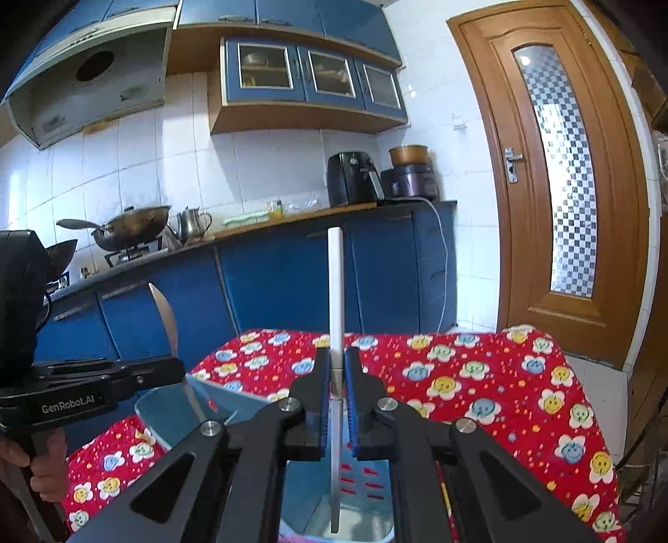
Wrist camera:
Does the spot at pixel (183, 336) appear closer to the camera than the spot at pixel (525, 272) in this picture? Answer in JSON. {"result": true}
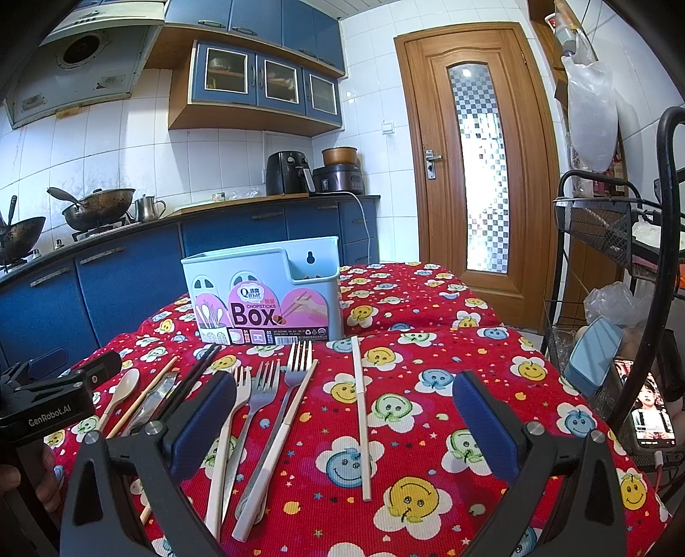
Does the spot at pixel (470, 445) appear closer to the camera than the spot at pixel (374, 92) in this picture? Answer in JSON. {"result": true}
